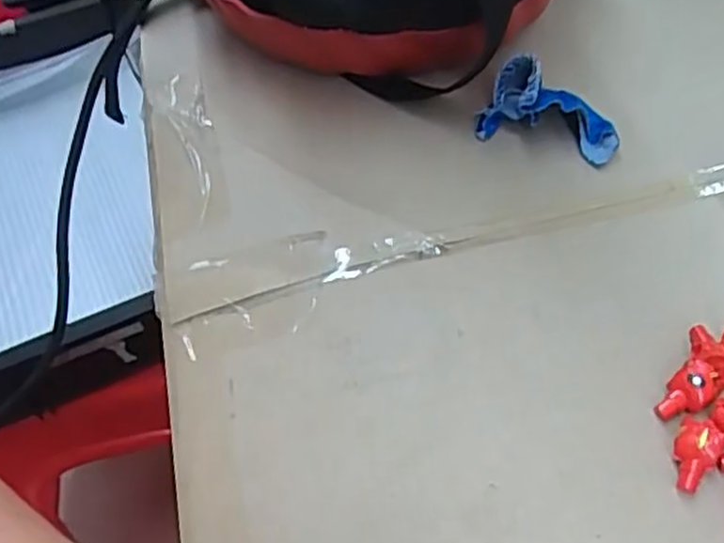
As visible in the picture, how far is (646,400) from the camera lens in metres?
0.282

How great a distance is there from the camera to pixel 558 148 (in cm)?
37.6

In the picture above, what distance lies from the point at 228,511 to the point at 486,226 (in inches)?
6.60

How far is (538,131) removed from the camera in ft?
1.244

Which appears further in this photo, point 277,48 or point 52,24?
point 52,24

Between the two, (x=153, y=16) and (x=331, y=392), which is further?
(x=153, y=16)

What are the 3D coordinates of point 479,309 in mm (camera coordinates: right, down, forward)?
(50, 16, 319)

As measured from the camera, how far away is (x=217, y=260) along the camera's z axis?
0.357 metres

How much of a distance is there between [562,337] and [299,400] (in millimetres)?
111

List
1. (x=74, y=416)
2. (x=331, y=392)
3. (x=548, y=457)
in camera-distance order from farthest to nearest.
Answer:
1. (x=74, y=416)
2. (x=331, y=392)
3. (x=548, y=457)

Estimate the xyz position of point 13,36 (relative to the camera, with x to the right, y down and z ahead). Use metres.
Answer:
(-0.356, -0.241, 0.813)

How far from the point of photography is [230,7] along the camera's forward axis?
1.322 feet

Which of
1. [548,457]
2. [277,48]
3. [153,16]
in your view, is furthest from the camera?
[153,16]

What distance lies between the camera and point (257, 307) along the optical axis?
1.110ft

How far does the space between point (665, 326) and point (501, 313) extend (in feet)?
0.220

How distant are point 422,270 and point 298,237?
0.198 ft

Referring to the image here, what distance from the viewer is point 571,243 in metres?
0.338

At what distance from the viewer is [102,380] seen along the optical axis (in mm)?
613

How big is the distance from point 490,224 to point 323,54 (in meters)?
0.138

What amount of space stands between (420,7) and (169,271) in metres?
0.170

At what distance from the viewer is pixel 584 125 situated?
372 millimetres

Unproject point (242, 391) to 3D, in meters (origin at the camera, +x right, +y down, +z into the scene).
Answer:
(-0.049, 0.050, 0.314)

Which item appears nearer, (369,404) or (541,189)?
(369,404)
